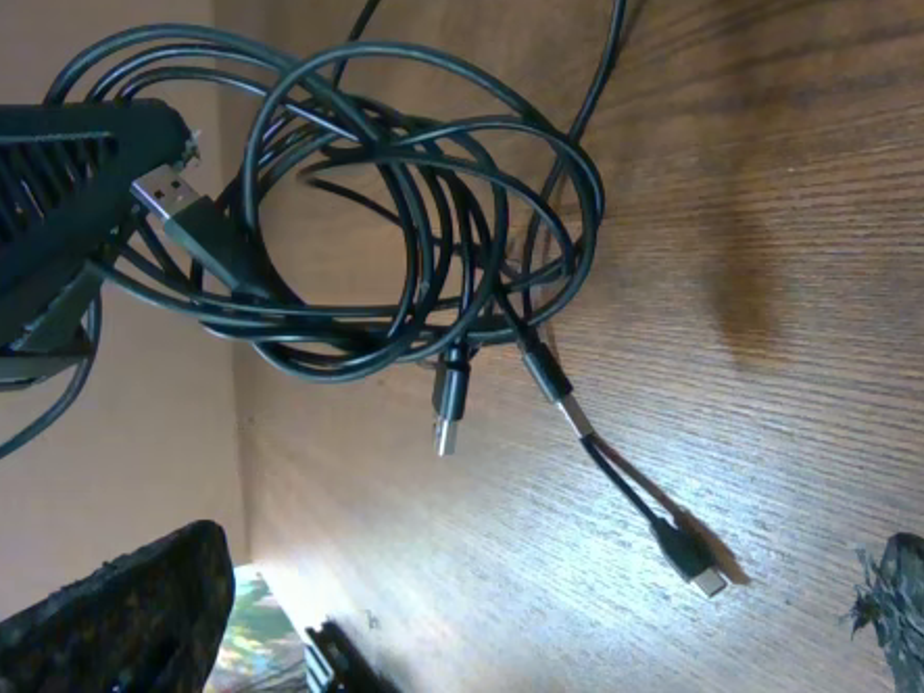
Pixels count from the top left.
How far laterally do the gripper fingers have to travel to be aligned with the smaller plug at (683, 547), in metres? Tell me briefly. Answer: 0.038 m to the right.
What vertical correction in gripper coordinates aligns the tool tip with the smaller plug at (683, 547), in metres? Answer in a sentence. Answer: It's 0.083 m down.
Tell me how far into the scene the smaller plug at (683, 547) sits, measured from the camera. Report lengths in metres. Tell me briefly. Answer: Roughly 0.211 m.
